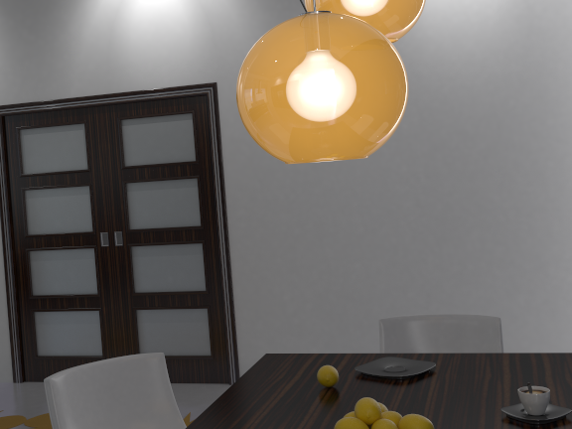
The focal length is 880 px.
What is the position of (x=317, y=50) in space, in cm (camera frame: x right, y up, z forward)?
(6, 32, 169)

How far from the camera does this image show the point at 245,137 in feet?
19.4

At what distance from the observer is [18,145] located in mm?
6322

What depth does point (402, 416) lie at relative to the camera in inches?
101

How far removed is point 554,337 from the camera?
5.57 metres

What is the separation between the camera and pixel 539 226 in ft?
18.1

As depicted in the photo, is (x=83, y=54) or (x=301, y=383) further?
(x=83, y=54)

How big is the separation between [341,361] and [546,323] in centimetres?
271

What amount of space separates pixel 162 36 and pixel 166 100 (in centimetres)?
45

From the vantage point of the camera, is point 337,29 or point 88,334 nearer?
point 337,29

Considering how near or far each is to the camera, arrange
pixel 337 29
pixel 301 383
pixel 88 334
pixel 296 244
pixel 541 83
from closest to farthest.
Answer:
1. pixel 337 29
2. pixel 301 383
3. pixel 541 83
4. pixel 296 244
5. pixel 88 334

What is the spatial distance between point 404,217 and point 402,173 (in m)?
0.28

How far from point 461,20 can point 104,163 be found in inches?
102

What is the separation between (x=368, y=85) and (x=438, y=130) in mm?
4001

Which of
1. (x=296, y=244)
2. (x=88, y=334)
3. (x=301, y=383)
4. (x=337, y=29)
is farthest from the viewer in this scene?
(x=88, y=334)

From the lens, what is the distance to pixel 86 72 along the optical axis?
613 cm

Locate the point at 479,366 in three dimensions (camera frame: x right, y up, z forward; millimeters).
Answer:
(641, -507, 3065)

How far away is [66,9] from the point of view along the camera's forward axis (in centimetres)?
613

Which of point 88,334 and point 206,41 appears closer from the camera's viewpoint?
point 206,41

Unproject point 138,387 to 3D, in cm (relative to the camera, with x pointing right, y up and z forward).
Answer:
(-57, -67, 342)

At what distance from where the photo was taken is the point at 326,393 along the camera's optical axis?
284 cm

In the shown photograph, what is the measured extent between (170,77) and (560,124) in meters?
2.53

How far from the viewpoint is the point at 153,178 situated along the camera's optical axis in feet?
20.0
